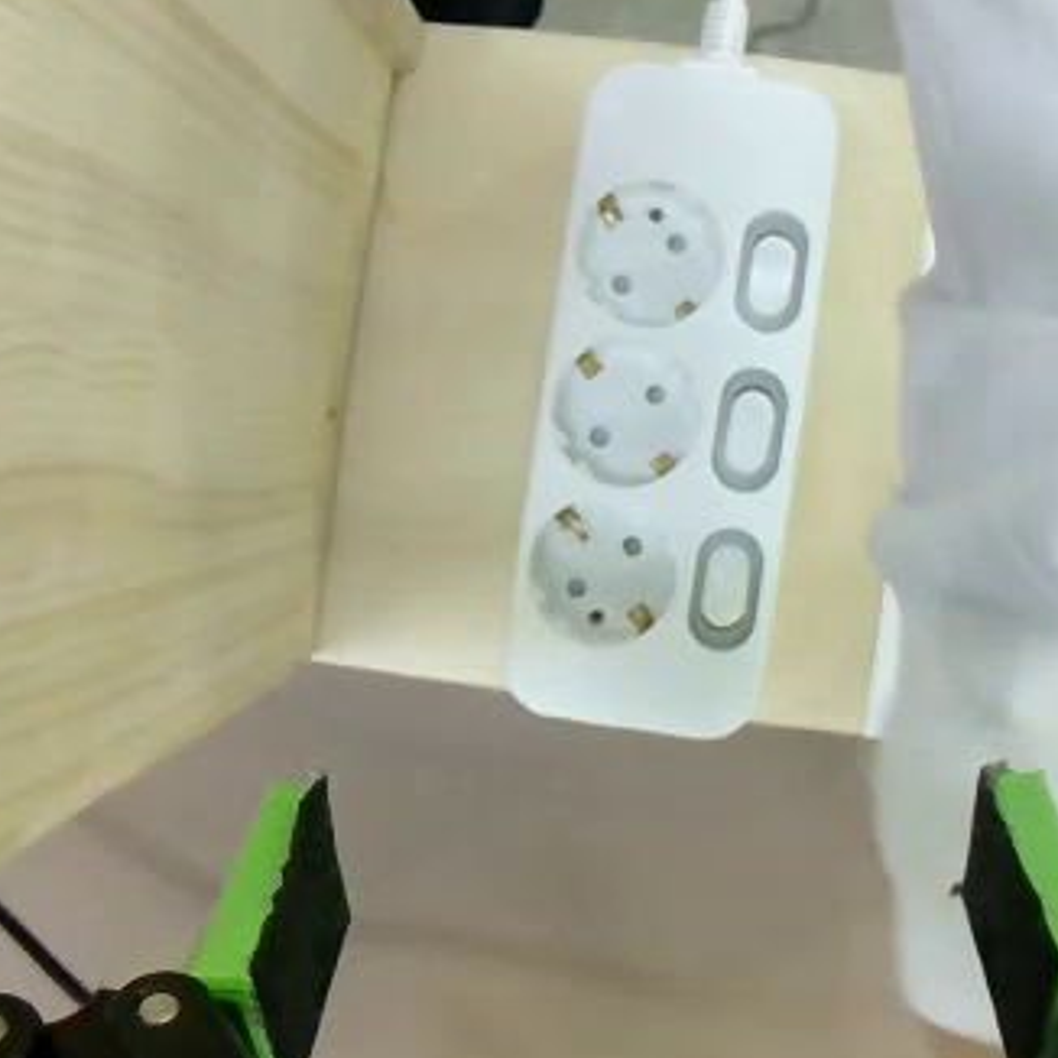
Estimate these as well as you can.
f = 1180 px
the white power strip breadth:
2.7 inches
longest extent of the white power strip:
7.1 inches
